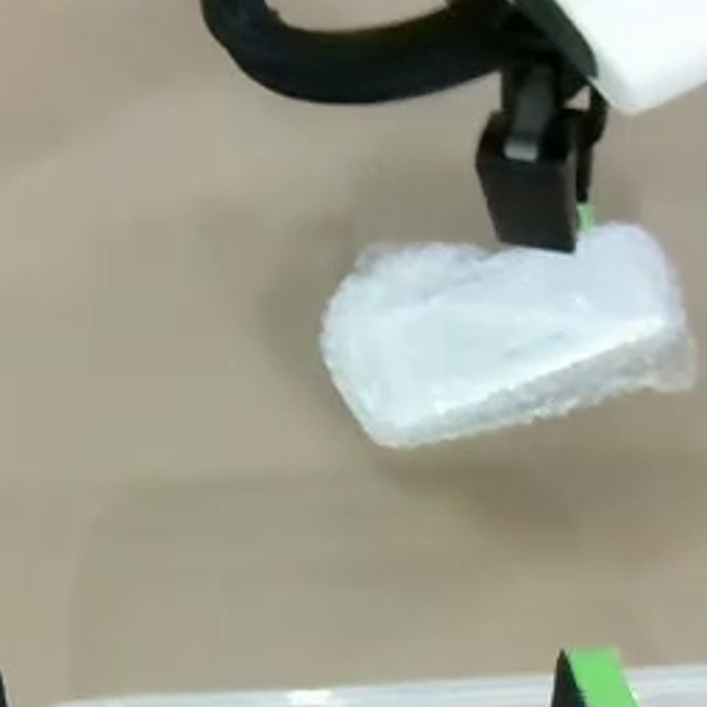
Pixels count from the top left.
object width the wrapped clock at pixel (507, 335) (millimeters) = 75
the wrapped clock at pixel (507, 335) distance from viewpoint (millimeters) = 409
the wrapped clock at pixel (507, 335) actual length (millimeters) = 157
